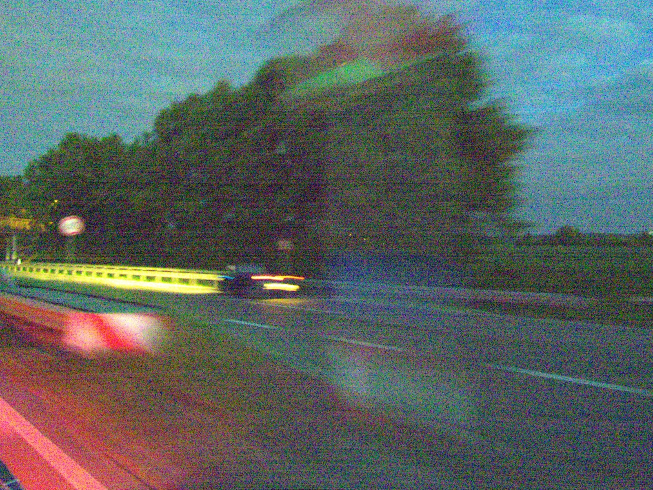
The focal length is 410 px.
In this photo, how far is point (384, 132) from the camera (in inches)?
92.3

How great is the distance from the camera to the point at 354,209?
19.7m

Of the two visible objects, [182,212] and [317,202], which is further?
[182,212]

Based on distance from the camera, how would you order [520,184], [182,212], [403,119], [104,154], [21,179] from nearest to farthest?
[403,119] → [520,184] → [182,212] → [104,154] → [21,179]

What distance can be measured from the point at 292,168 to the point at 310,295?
10910 millimetres

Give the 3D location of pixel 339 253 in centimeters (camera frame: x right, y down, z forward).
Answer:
(66, 43, 2213)

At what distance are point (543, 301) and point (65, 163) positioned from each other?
141 feet

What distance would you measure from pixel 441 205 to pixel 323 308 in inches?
263

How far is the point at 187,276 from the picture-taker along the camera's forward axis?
24.5 metres

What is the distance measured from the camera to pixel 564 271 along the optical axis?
16.9 meters

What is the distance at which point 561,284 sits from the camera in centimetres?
1632

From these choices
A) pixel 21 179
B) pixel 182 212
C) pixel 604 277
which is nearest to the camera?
pixel 604 277

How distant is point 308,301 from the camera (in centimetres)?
1475

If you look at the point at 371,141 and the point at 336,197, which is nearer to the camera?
the point at 371,141

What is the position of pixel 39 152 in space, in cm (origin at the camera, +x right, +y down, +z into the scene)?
(-3873, -1208, 5255)

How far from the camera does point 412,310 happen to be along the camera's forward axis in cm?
1329

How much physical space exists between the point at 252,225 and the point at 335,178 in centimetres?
919

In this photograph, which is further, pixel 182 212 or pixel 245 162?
pixel 182 212

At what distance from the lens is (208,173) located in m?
26.8

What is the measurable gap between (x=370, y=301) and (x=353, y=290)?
1742 millimetres

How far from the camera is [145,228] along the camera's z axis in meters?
35.0

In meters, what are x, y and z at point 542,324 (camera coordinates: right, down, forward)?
(5.59, 1.99, 10.95)

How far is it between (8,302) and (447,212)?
15.7m
